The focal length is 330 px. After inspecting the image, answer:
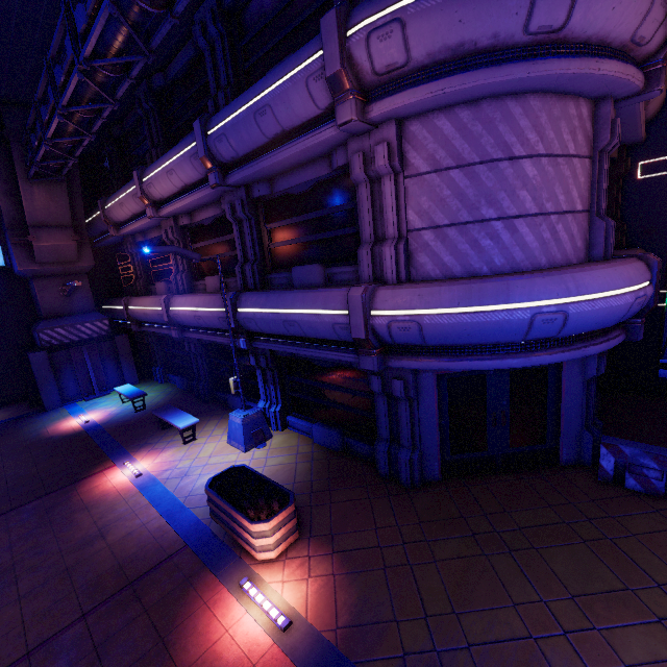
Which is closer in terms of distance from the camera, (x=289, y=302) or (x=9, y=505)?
(x=289, y=302)

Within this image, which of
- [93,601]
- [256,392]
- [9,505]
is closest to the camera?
[93,601]

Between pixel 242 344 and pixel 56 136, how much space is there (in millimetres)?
9079

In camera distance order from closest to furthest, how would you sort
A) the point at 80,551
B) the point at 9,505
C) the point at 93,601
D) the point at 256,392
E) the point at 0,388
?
the point at 93,601, the point at 80,551, the point at 9,505, the point at 256,392, the point at 0,388

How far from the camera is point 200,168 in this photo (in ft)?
31.7

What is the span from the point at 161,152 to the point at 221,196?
4155 mm

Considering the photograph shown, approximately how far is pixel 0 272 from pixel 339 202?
19.1 meters

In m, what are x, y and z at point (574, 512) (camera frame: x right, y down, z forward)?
(4.71, 3.49, 6.51)

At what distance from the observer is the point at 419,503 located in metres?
7.18

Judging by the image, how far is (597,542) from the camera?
19.1 feet

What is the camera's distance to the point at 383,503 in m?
7.30

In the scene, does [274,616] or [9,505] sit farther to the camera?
[9,505]

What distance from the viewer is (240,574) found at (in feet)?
19.5

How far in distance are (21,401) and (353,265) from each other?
1996 centimetres

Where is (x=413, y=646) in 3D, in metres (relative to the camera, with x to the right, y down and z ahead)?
(1.09, 4.30, 4.57)

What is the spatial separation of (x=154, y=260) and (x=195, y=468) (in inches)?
436

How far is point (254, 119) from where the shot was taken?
7469mm

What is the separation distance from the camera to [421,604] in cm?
511

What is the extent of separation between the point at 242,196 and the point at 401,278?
5.73 m

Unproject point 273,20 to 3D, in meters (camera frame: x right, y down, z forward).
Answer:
(-1.45, -7.59, 8.09)

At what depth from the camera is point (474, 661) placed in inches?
171

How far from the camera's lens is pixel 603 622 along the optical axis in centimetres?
461

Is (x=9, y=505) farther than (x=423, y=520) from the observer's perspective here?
Yes
